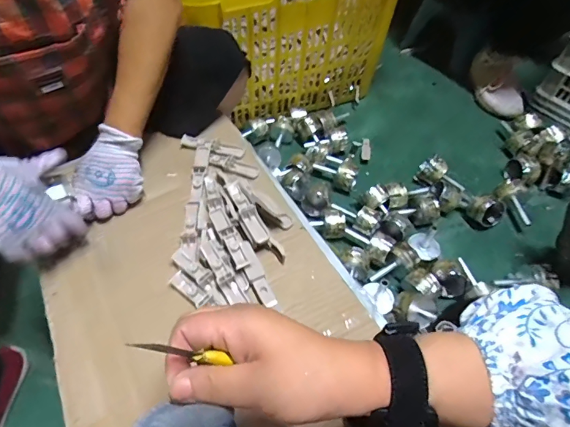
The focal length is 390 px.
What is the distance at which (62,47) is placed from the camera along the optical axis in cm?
47.6

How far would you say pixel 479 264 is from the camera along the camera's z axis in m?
0.86

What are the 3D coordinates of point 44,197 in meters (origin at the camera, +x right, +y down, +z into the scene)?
(-0.272, -0.018, 0.422)

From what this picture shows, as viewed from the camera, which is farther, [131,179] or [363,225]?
[363,225]

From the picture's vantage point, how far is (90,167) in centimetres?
49.2

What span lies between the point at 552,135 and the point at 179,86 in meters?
0.91

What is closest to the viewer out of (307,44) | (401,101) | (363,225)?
(363,225)

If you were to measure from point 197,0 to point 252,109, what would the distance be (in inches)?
12.46

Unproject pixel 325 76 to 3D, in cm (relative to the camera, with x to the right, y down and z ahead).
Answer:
(10.5, -36.3, 105.9)

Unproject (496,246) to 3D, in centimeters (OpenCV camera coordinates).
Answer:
(44.5, 7.1, 88.1)

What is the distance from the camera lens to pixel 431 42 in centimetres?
133.9

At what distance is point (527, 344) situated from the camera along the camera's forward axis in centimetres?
23.1

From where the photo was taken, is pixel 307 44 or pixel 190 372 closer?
pixel 190 372

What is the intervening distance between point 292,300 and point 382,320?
0.341ft

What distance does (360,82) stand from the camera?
3.686 feet

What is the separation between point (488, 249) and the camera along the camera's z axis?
87.5 cm

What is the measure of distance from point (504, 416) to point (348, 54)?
3.152 feet

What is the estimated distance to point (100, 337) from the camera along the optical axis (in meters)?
0.43

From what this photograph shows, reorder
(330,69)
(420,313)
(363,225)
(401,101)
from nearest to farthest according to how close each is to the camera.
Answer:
(420,313), (363,225), (330,69), (401,101)

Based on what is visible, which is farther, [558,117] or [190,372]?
[558,117]

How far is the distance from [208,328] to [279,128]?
0.84 m

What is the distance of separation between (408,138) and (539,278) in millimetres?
499

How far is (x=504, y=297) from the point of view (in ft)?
0.89
